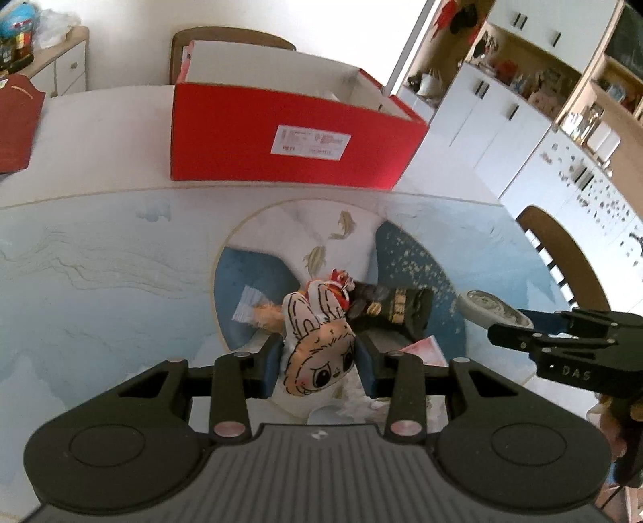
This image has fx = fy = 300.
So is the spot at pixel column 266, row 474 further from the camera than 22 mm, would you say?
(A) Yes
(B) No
A
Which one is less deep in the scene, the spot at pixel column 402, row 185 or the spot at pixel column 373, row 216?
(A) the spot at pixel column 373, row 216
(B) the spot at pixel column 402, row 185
A
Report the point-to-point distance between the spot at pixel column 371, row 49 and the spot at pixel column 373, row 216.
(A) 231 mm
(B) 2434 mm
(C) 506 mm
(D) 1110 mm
D
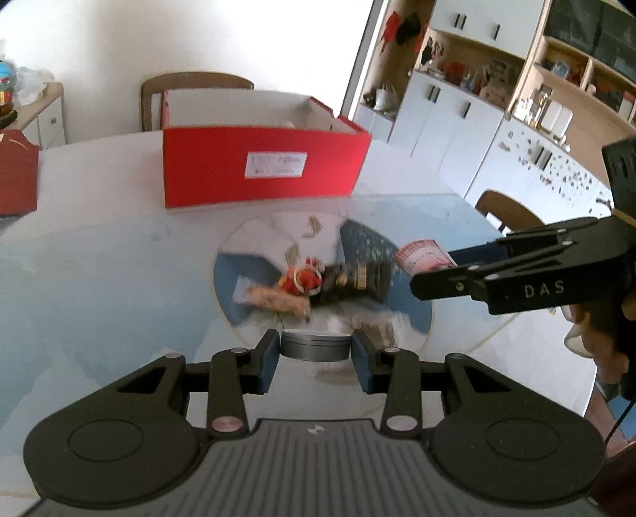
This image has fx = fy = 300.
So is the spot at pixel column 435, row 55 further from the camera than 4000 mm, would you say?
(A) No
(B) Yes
A
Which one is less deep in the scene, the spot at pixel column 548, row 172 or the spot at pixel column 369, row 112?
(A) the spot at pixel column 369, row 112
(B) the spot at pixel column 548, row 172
B
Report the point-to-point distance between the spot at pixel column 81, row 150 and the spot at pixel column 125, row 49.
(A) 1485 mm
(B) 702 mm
B
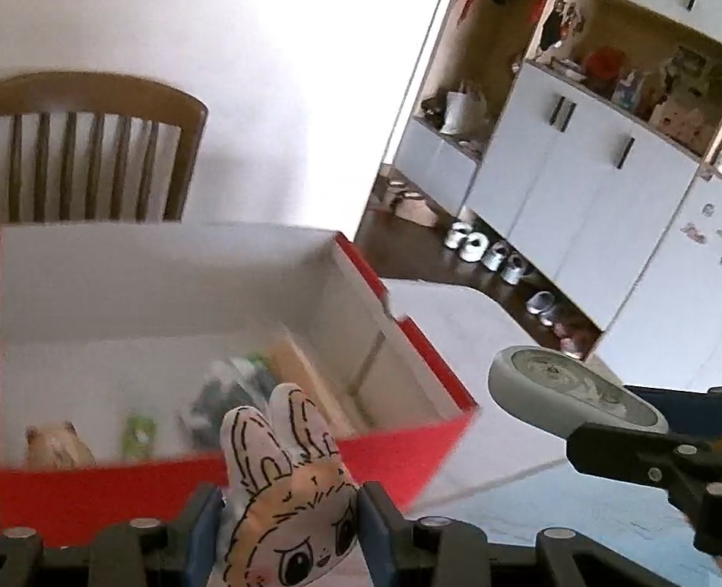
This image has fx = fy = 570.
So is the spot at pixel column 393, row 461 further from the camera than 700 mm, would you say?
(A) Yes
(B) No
B
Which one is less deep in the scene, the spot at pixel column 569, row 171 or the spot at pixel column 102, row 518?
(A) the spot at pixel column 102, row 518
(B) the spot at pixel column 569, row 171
A
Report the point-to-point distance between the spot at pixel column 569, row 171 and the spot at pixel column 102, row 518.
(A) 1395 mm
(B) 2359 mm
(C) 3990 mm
B
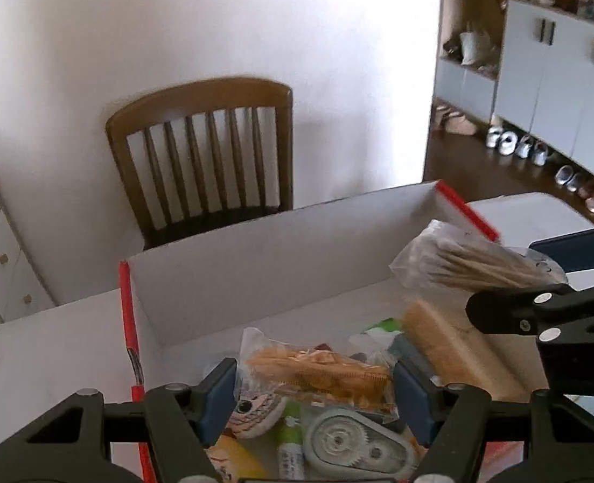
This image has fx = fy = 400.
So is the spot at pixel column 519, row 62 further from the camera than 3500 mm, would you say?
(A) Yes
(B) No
B
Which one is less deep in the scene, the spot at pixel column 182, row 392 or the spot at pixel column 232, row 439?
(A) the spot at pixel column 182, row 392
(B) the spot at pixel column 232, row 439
A
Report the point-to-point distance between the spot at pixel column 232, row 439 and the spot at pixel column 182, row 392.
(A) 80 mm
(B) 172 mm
B
